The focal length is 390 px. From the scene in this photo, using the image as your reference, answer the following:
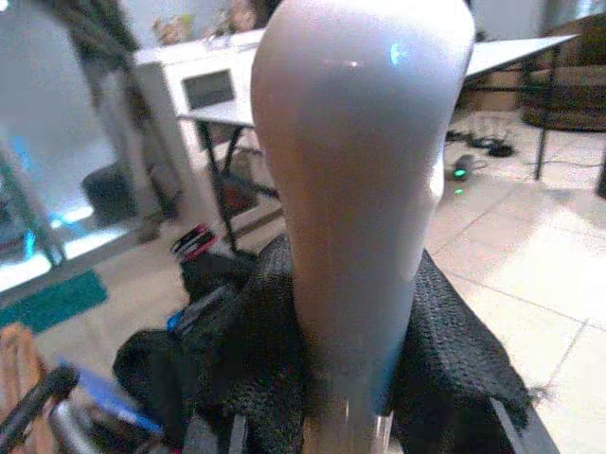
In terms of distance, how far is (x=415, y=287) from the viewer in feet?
0.218

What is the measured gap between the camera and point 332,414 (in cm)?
7.0

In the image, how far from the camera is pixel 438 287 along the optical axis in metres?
0.073

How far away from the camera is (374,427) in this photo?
71 millimetres

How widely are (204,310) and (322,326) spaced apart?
1006 mm

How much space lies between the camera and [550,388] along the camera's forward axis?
0.894 m

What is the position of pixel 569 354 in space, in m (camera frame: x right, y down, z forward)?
(0.662, 0.313, 0.965)

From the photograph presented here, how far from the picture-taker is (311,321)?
61 millimetres

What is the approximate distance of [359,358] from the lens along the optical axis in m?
0.064

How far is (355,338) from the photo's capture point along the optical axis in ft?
0.203

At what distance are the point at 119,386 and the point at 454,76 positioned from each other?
960 mm

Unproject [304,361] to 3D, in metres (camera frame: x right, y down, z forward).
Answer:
(0.000, 0.022, 0.065)

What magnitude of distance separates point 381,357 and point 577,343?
3.886ft

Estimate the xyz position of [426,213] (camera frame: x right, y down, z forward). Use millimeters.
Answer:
(18, -2, 59)

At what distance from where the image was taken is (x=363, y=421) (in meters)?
0.070

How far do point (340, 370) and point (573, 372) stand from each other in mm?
1113
